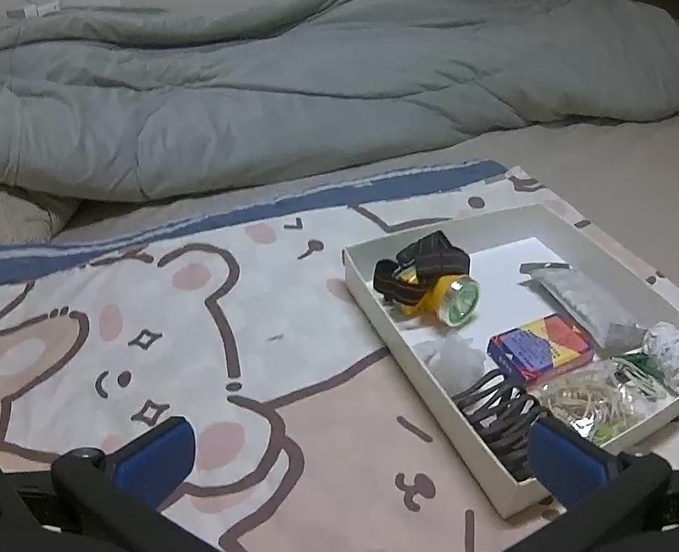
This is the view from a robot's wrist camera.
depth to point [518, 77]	90 cm
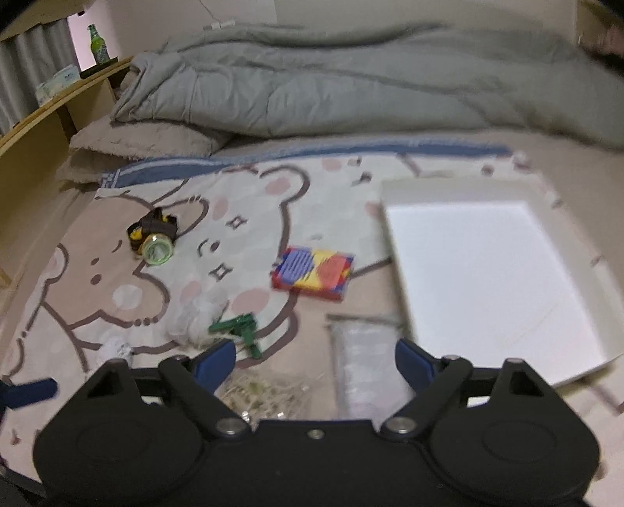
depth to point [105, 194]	54 cm
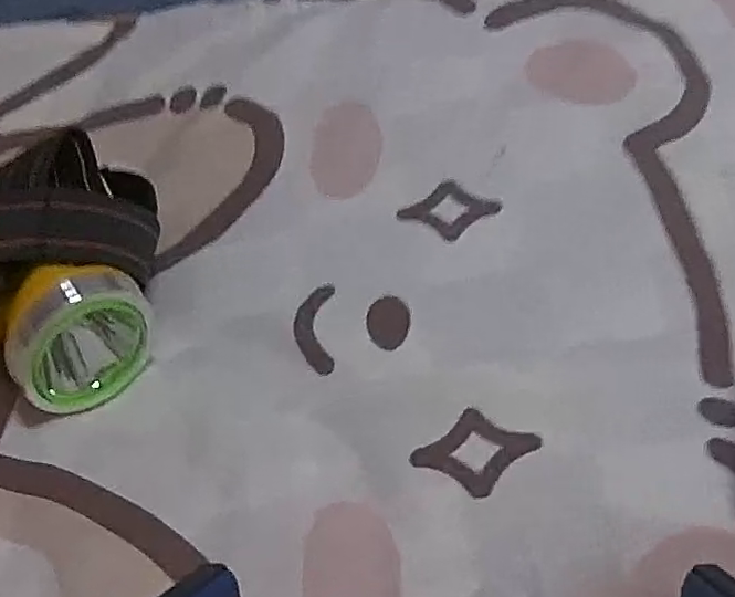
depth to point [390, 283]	29 cm
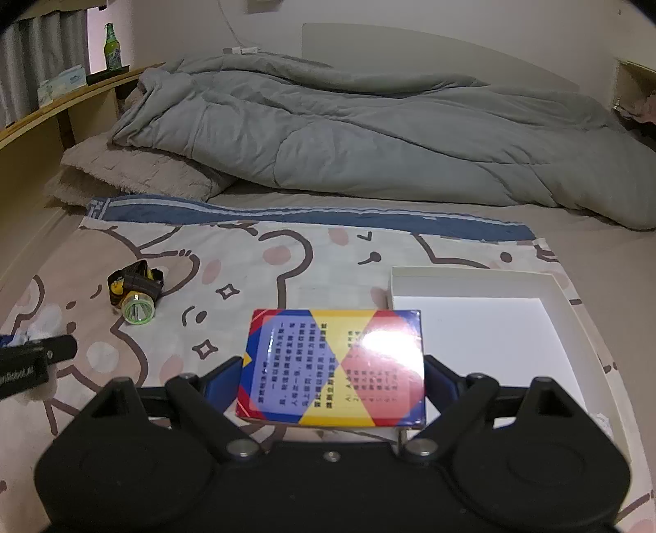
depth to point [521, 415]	6 cm
